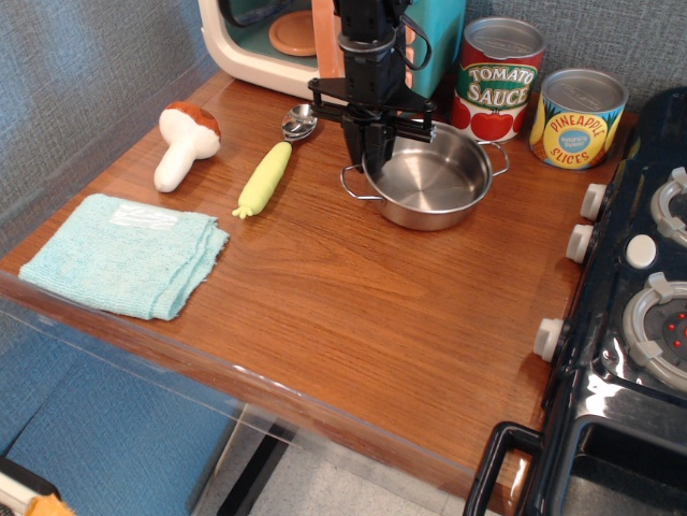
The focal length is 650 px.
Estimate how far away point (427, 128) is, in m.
0.471
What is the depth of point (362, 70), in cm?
45.2
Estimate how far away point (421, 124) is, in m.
0.478
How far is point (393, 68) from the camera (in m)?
0.467
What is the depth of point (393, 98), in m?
0.471
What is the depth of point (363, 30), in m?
0.430
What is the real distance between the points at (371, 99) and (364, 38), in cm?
4.6
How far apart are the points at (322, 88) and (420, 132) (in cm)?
8.1
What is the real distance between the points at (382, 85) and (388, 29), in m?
0.038
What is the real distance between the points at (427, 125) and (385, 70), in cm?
4.9
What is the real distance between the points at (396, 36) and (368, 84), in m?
0.038
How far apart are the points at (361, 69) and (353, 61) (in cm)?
0.7
